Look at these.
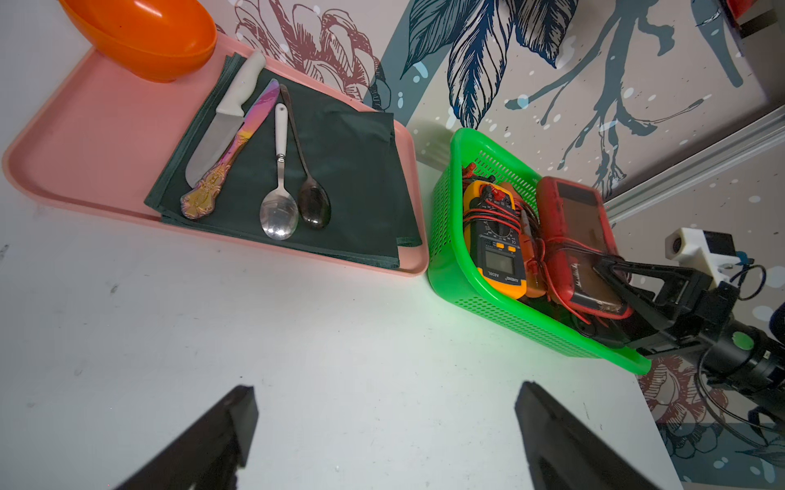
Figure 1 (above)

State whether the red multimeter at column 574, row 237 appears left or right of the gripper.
right
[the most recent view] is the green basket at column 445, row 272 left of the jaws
No.
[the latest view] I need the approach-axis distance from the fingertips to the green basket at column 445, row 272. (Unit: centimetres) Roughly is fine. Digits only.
21
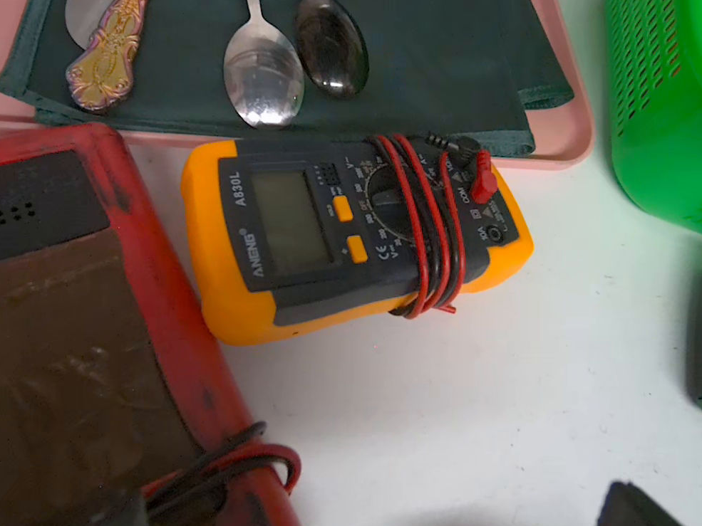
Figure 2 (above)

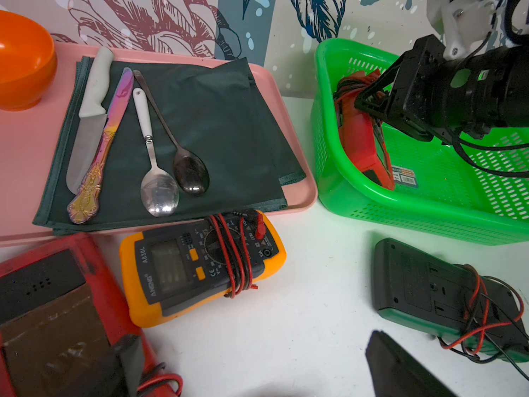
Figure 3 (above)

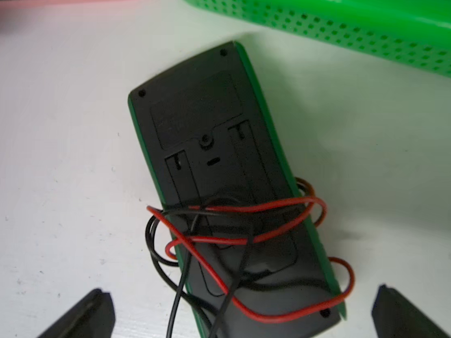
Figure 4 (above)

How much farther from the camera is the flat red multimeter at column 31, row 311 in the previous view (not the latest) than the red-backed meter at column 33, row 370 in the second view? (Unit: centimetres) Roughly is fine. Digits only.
2
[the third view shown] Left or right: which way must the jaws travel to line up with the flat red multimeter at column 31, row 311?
left
